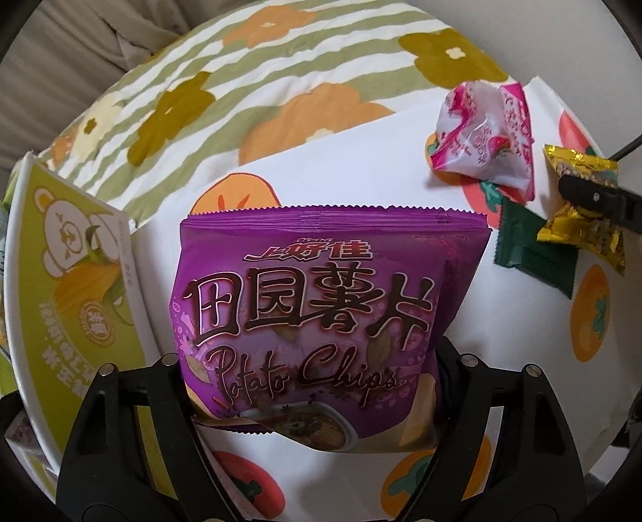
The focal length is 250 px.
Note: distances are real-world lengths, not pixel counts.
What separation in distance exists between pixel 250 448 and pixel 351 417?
0.427 feet

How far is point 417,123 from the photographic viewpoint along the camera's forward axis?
0.574 feet

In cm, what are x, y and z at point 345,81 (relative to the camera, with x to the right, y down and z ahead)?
(5.2, -35.9, 44.2)

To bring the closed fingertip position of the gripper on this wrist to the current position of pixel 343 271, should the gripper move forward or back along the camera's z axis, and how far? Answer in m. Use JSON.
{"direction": "back", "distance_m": 0.060}

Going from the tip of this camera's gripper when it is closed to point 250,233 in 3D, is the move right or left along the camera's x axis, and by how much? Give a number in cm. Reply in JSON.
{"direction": "left", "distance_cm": 2.4}

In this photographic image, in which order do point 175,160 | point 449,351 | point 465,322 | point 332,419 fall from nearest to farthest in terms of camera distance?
point 332,419 < point 449,351 < point 465,322 < point 175,160

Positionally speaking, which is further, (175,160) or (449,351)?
(175,160)

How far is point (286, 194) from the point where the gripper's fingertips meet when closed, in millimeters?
85

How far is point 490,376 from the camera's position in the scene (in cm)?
6.4

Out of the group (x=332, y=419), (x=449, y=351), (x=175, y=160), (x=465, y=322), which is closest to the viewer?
(x=332, y=419)

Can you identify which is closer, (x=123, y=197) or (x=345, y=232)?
(x=345, y=232)

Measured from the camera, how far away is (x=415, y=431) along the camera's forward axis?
0.203ft

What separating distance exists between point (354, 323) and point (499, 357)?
157mm

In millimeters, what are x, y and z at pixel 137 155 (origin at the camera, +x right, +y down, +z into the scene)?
(-444, -226, 444)

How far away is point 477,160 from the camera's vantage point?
133mm

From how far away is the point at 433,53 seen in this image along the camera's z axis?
43.1 centimetres

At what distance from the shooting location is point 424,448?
6.1 centimetres

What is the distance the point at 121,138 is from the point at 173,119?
0.696 ft

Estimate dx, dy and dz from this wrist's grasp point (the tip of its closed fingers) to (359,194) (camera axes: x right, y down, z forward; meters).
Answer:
(0.026, -0.071, 0.032)

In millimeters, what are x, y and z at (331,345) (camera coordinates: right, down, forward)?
(3, 26, 64)

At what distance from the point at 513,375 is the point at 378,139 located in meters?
0.173

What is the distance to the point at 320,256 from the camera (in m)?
0.074

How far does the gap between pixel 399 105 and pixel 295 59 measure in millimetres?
274

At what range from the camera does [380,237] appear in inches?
2.99

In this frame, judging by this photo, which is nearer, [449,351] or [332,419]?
[332,419]

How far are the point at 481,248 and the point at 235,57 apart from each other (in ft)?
2.302

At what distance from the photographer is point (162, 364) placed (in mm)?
71
